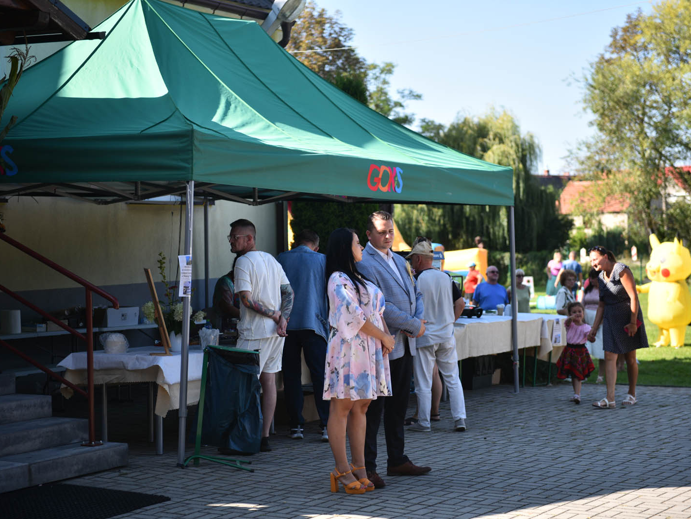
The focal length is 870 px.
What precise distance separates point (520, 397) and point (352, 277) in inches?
211

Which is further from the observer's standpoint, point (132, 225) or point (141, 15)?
point (132, 225)

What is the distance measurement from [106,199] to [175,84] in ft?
9.76

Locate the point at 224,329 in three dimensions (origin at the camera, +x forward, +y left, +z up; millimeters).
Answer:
(8165, 1128, -656)

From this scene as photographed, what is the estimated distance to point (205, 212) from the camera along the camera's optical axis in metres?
10.4

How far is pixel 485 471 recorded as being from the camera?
6.50m

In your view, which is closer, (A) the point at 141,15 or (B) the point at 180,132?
(B) the point at 180,132

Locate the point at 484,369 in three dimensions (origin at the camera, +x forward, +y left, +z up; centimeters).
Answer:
(1124, -179, -142)

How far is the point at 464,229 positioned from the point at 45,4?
29.3 meters

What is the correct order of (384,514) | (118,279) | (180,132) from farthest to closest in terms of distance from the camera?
(118,279)
(180,132)
(384,514)

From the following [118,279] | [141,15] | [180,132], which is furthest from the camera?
[118,279]

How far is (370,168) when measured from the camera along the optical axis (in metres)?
7.98

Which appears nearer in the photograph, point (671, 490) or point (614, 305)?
point (671, 490)

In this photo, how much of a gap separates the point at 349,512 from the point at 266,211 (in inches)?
346

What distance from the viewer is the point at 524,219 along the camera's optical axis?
36571 millimetres

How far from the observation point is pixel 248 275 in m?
7.12

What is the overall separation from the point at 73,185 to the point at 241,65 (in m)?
2.08

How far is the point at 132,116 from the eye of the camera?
7.10 m

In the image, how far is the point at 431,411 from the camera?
895 centimetres

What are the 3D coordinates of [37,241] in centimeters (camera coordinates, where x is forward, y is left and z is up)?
(981, 346, 20)

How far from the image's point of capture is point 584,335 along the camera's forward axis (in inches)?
385

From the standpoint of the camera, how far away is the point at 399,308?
20.4 feet

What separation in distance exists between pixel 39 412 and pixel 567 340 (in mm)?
5868
